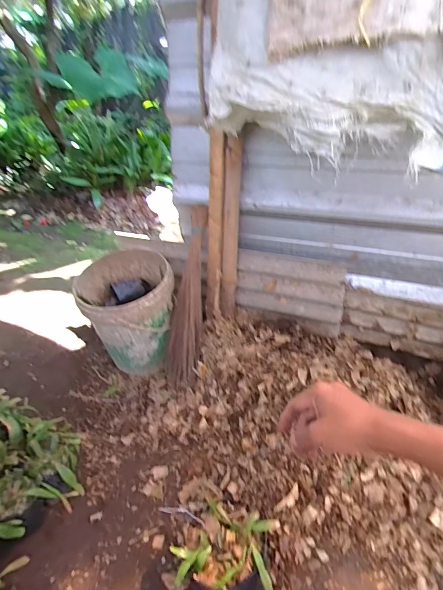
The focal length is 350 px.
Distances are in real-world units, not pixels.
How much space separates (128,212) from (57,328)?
43.29 inches

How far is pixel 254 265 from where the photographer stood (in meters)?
1.144

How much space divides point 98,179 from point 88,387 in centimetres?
181.4

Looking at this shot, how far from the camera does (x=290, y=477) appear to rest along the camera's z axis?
0.795 m

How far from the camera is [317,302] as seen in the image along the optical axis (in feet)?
3.722

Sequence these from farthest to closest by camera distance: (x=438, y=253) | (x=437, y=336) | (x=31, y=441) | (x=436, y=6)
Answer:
(x=437, y=336), (x=438, y=253), (x=31, y=441), (x=436, y=6)

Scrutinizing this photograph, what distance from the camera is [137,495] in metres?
0.851

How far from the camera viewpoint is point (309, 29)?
26.36 inches

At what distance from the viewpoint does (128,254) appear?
119.8 centimetres

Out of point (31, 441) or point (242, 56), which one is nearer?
point (242, 56)

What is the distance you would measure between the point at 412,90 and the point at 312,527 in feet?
2.995

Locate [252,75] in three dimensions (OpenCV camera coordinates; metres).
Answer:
(0.067, -0.466, 0.737)

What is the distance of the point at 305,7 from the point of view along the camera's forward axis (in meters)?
0.657

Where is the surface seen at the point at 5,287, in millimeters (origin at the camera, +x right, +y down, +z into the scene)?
(-1023, -35, 1648)

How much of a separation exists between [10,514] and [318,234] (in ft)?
3.346

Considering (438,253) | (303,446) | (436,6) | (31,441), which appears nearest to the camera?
(303,446)

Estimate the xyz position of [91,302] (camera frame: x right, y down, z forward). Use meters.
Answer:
(-0.414, 0.023, 1.105)

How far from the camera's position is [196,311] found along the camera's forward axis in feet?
3.525

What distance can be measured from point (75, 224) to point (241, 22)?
6.338ft

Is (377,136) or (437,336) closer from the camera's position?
(377,136)

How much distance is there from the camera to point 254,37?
0.710m

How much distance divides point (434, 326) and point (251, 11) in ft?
3.104

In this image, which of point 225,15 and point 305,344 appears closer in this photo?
point 225,15
